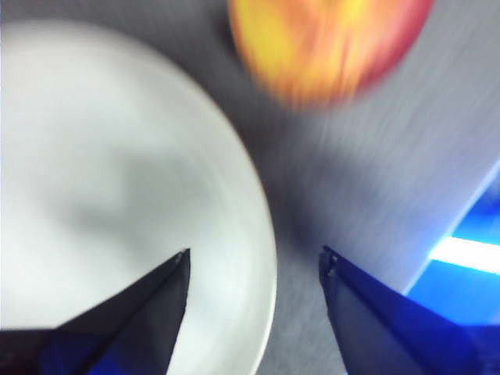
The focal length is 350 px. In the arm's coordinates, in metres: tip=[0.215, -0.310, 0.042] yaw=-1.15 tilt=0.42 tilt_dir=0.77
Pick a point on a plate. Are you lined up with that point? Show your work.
Plate: at (127, 171)
Spot straight below the gripper: (265, 249)
Offset right in the image: about -0.071 m
Offset up in the image: about 0.038 m
Image right, in the arm's axes = (cos(yaw), sin(yaw)) = (cos(-1.15), sin(-1.15)) = (0.408, -0.913)
Image up, in the arm's axes = (-sin(yaw), cos(yaw)) = (0.913, 0.408)
Move = offset right * image right + offset up * image up = -0.071 * (0.408, -0.913) + 0.038 * (0.913, 0.408) = (0.006, 0.080) m
Target = tip + move = (0.215, -0.310) + (0.006, 0.080) = (0.221, -0.230) m
Length of the move = sqrt(0.006^2 + 0.080^2) = 0.080 m
Lined up (within 0.02 m)? 0.080 >= 0.02, so no
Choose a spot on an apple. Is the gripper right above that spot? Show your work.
Apple: at (313, 51)
Spot straight below the gripper: (265, 249)
Offset right in the image: about 0.022 m
Offset up in the image: about 0.071 m
Image right, in the arm's axes = (cos(yaw), sin(yaw)) = (cos(-1.15), sin(-1.15)) = (0.408, -0.913)
Image up, in the arm's axes = (-sin(yaw), cos(yaw)) = (0.913, 0.408)
Move = offset right * image right + offset up * image up = 0.022 * (0.408, -0.913) + 0.071 * (0.913, 0.408) = (0.074, 0.009) m
Target = tip + move = (0.215, -0.310) + (0.074, 0.009) = (0.289, -0.301) m
Length of the move = sqrt(0.074^2 + 0.009^2) = 0.075 m
Lined up (within 0.02 m)? 0.075 >= 0.02, so no
